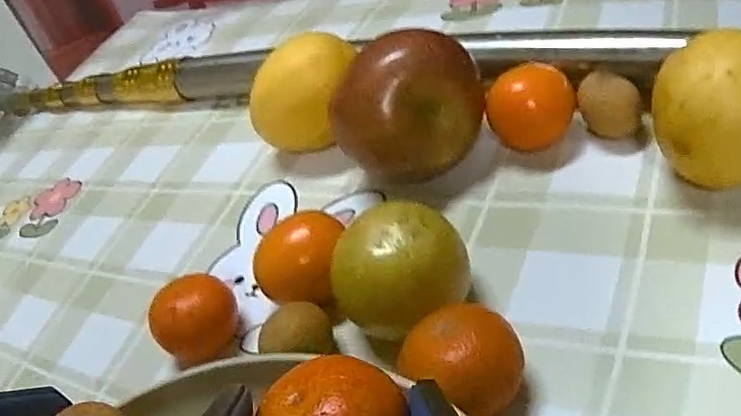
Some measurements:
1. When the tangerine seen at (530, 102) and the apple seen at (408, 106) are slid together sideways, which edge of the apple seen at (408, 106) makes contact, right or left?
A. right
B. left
A
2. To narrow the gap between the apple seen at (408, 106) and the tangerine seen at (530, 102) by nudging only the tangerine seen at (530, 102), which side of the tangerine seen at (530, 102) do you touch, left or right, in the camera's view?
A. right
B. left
A
